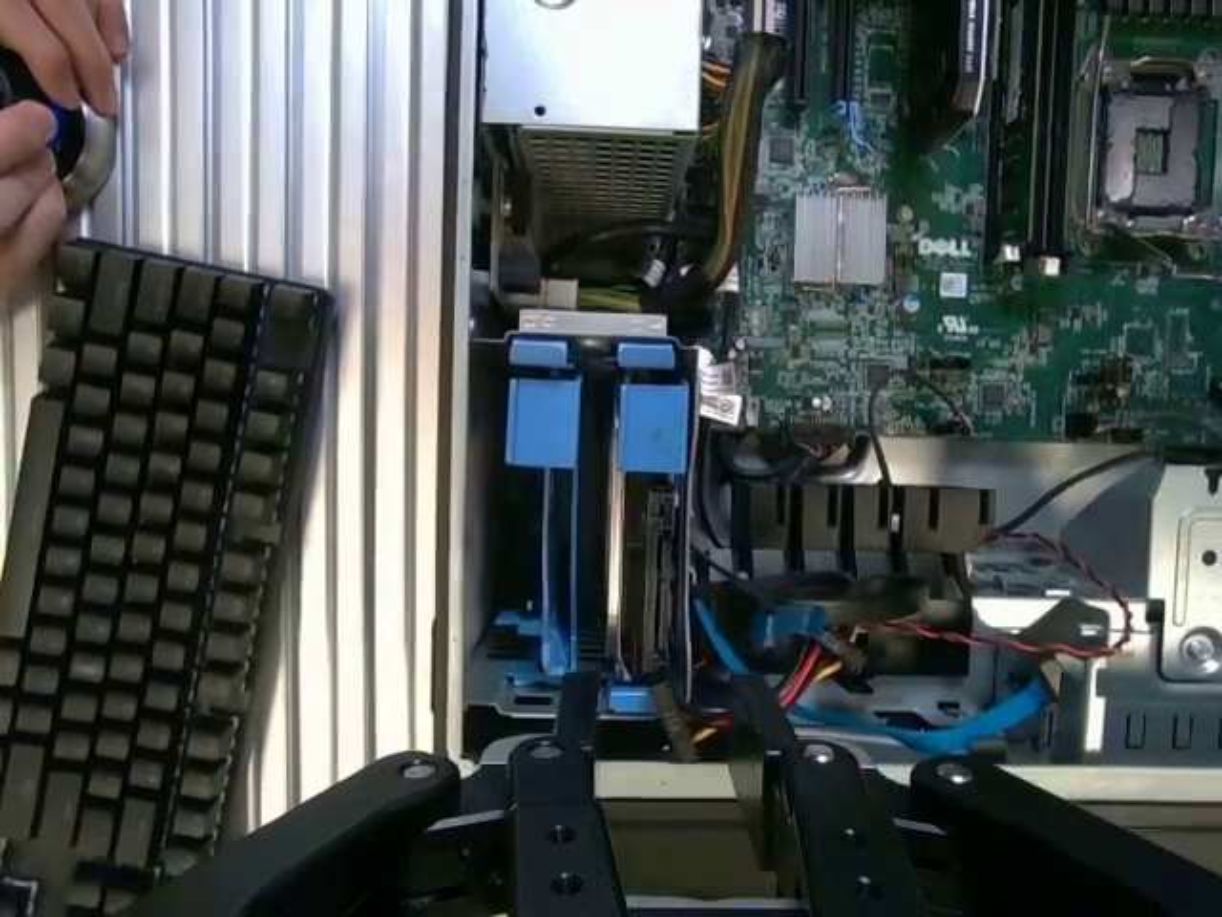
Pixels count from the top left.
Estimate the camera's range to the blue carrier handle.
The depth is 22.8 cm.
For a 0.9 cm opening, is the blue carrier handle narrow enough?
no
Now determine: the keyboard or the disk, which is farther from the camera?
The keyboard lies farther out.
